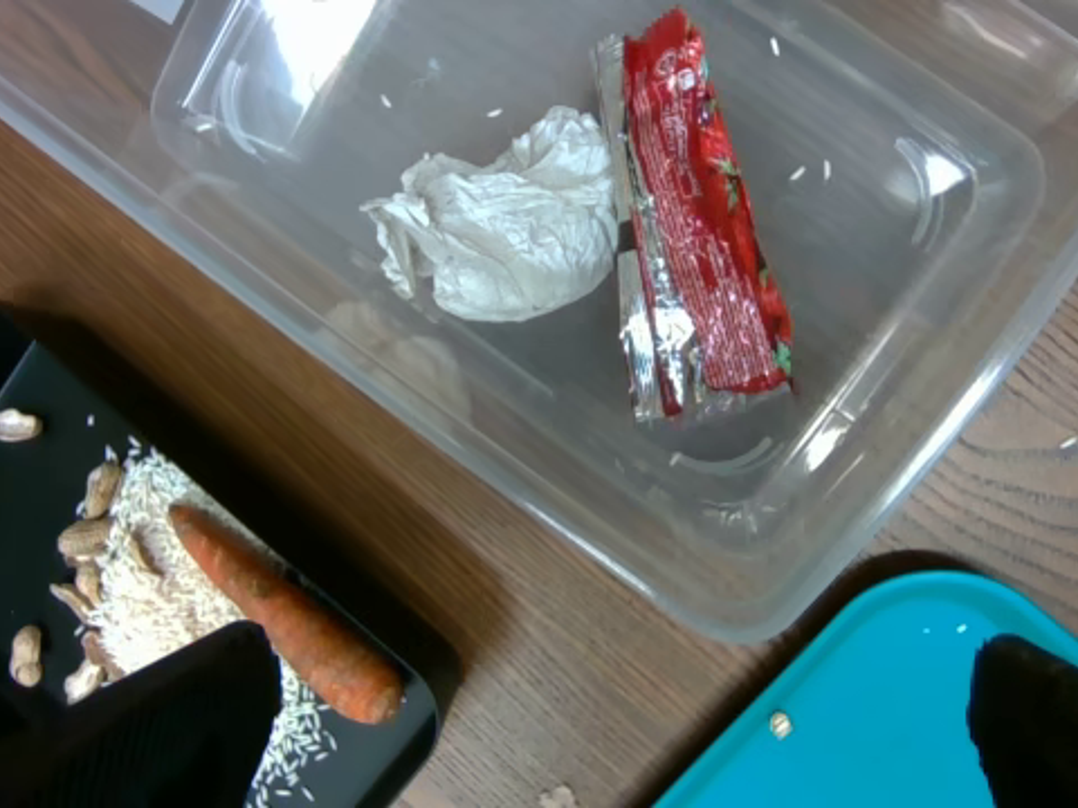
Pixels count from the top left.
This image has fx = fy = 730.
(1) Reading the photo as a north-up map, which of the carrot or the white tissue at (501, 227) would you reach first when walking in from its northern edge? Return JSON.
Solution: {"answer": "the white tissue"}
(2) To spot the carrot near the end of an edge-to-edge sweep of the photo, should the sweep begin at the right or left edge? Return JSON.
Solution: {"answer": "right"}
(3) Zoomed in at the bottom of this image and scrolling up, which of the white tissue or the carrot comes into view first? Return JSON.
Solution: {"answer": "the carrot"}
